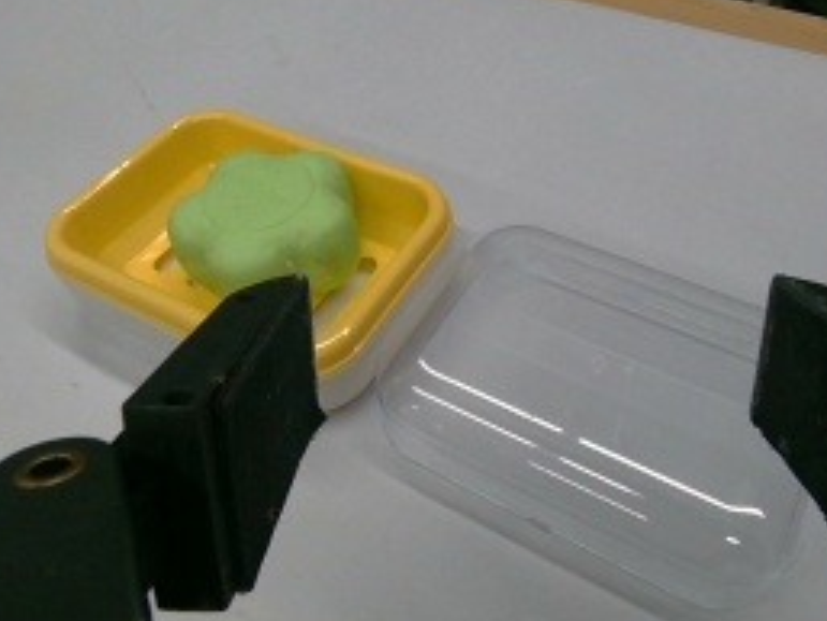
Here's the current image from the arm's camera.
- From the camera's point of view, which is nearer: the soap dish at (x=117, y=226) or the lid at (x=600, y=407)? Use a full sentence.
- Comparing the soap dish at (x=117, y=226) and the lid at (x=600, y=407), the smaller distance from the camera belongs to the lid.
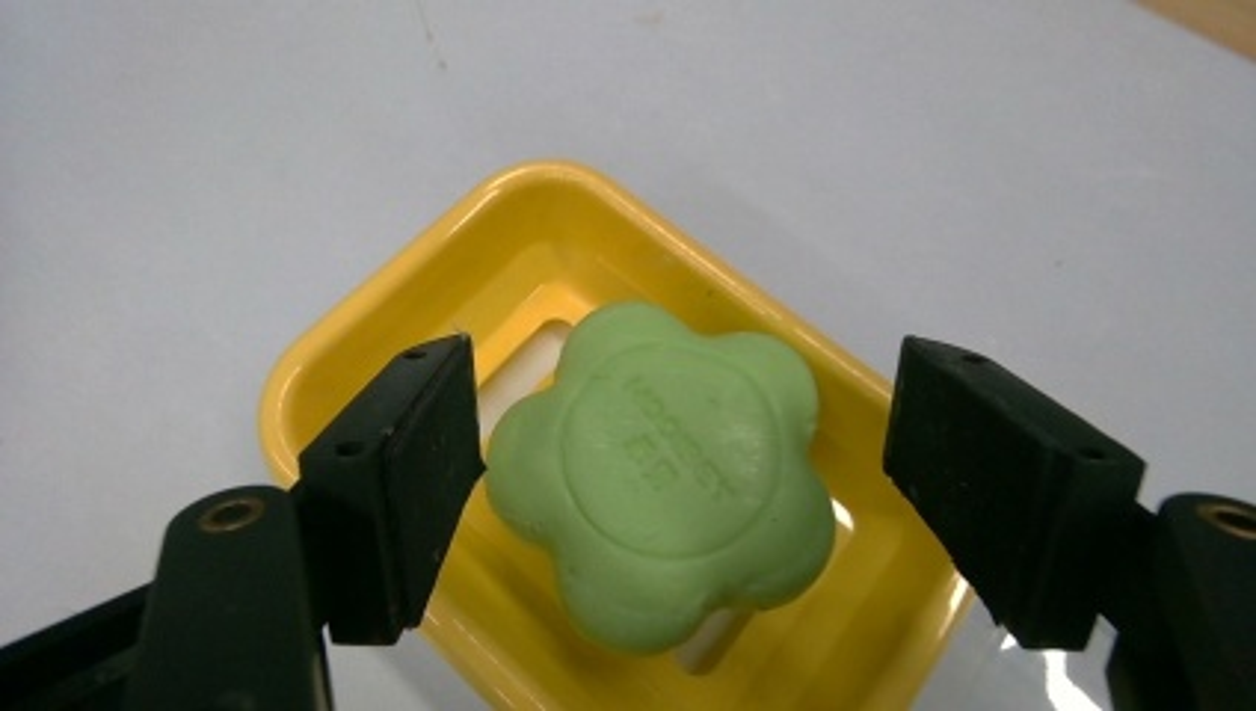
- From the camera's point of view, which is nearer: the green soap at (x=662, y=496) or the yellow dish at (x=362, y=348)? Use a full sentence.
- Comparing the green soap at (x=662, y=496) and the yellow dish at (x=362, y=348), the smaller distance from the camera belongs to the green soap.
